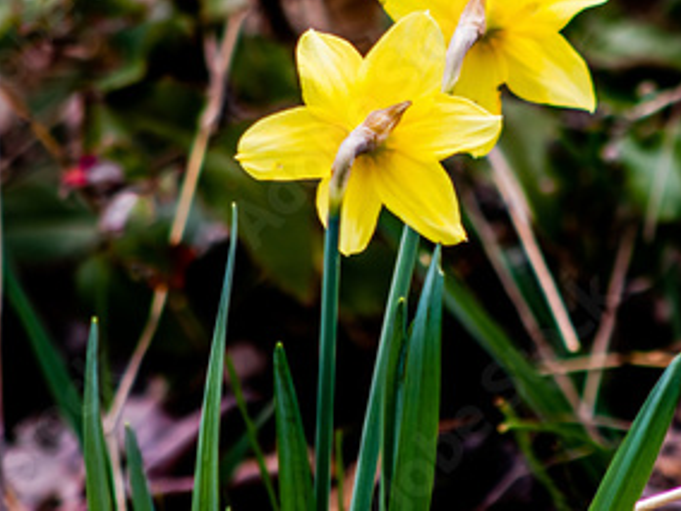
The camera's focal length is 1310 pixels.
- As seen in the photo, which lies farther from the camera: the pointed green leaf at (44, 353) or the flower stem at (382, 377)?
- the pointed green leaf
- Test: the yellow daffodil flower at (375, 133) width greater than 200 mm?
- no
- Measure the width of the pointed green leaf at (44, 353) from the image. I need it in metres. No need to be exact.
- 0.01 m
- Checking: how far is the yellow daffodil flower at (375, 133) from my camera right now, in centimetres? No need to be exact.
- 37 cm
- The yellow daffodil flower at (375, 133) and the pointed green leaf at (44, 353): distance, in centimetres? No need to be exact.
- 20 cm
